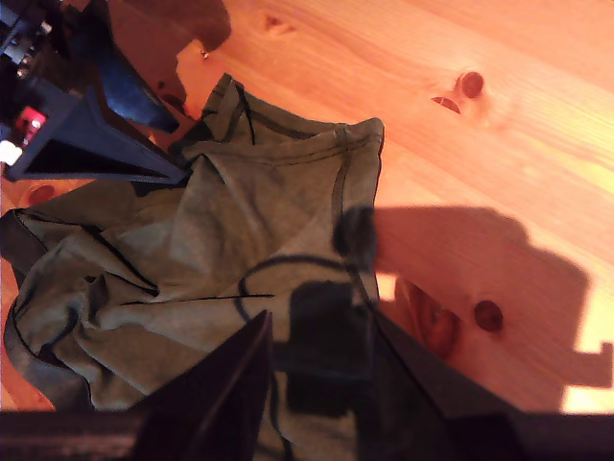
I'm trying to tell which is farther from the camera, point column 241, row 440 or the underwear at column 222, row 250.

the underwear at column 222, row 250

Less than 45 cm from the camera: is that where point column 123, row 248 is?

yes

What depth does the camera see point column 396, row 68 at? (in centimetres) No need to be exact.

27 cm

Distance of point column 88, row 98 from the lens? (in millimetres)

187 mm

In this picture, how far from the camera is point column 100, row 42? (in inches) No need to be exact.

10 in

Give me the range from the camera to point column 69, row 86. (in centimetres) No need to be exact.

18 cm

